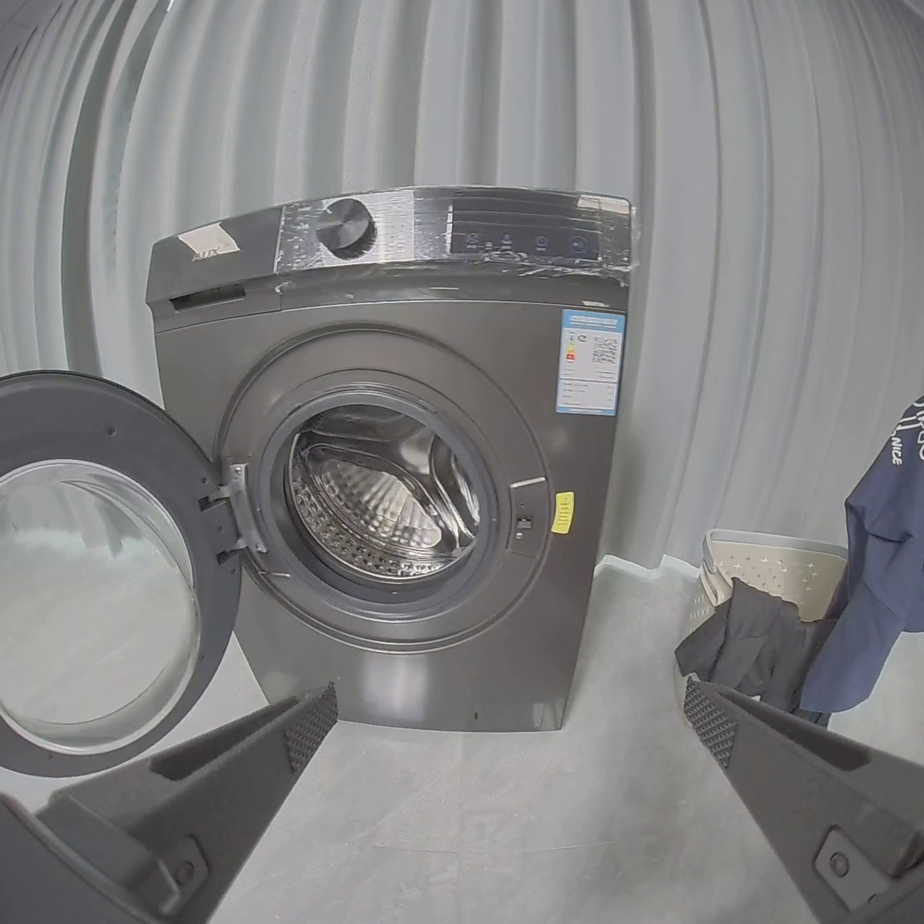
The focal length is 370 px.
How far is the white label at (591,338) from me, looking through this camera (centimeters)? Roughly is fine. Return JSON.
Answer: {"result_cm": 37}
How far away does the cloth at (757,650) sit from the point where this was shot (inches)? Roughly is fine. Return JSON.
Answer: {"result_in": 19}
